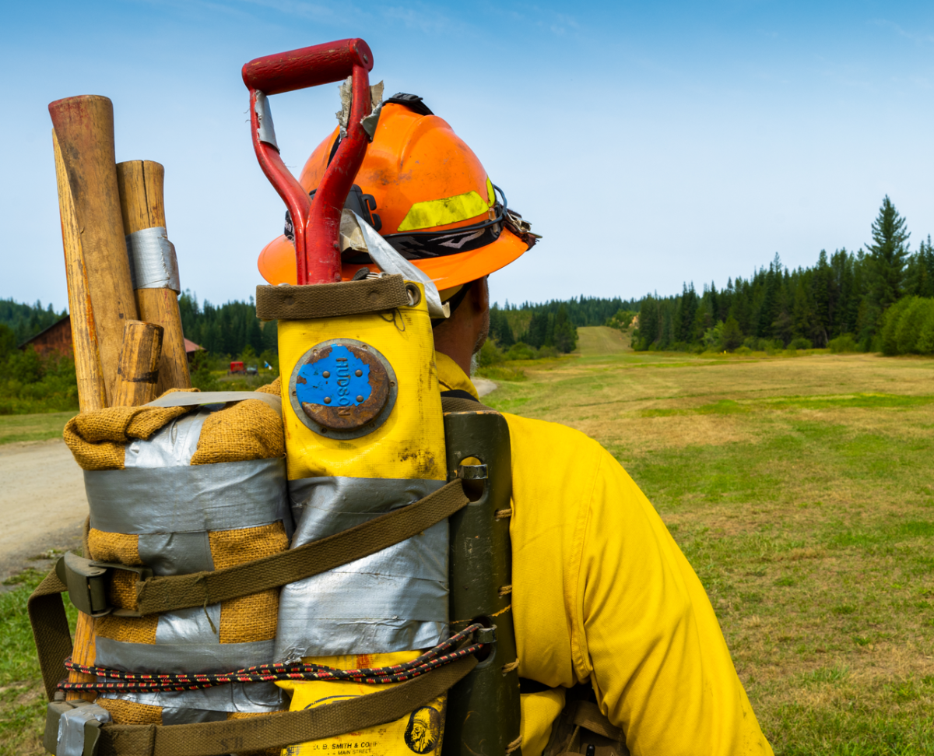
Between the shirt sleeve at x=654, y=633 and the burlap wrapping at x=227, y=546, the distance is 0.437 meters.
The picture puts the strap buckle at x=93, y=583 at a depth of 0.784 meters.
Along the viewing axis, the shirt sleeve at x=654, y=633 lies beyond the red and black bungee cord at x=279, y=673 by 0.128 meters.
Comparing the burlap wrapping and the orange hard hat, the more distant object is the orange hard hat.
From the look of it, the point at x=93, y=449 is 0.780 meters from the camera.
